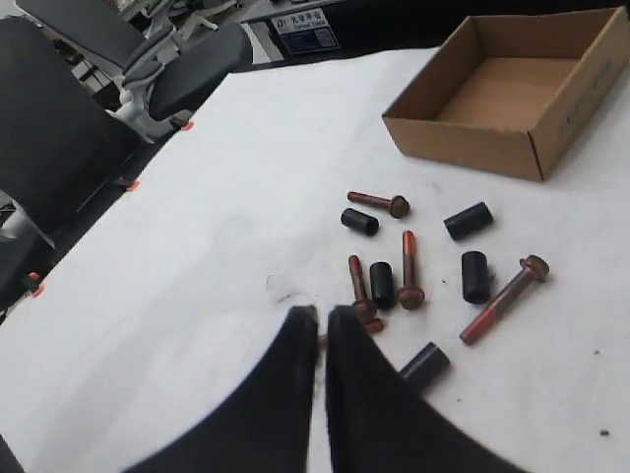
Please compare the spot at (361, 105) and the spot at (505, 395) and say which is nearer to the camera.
the spot at (505, 395)

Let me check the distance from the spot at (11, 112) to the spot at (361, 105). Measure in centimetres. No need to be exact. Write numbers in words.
one hundred fifteen centimetres

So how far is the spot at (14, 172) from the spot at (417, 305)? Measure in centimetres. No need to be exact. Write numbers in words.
one hundred thirty-two centimetres

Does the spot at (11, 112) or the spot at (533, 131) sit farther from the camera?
the spot at (11, 112)

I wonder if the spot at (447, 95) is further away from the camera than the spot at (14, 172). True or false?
false

